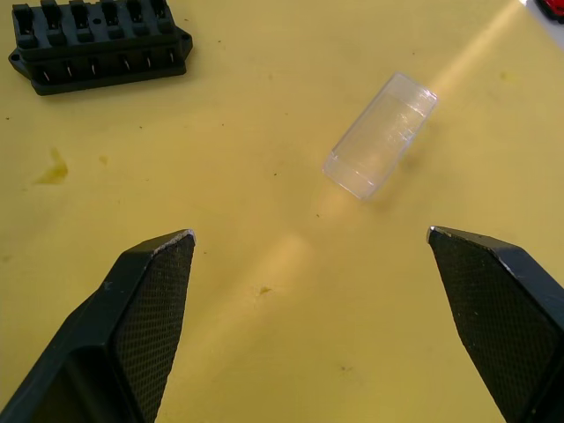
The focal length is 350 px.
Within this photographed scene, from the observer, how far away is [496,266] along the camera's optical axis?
2.81 inches

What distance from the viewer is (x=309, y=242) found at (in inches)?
7.40

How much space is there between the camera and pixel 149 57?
192mm

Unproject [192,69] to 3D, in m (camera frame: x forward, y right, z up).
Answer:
(0.215, -0.055, 0.087)

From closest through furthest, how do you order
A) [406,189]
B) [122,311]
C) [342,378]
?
1. [122,311]
2. [342,378]
3. [406,189]

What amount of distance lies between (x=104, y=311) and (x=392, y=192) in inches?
7.12

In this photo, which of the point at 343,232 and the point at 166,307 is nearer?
the point at 166,307

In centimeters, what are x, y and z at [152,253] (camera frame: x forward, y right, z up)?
(7.5, -2.8, -1.0)

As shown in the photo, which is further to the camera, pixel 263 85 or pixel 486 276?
pixel 263 85

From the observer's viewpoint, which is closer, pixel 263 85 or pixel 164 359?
pixel 164 359

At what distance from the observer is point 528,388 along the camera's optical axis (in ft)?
0.206

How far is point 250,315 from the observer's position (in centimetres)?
16.3

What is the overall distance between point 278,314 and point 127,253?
0.349ft

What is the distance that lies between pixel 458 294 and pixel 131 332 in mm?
78

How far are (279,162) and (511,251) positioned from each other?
146 mm

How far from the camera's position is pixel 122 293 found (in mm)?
64

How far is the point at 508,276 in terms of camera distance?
0.068m

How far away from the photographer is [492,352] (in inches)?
2.89

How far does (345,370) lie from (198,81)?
0.598 feet

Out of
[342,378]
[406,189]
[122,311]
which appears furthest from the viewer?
[406,189]

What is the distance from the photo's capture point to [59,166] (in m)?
0.172

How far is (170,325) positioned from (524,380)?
0.075m

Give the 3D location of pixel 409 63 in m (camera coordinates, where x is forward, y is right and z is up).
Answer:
(0.267, 0.101, 0.114)
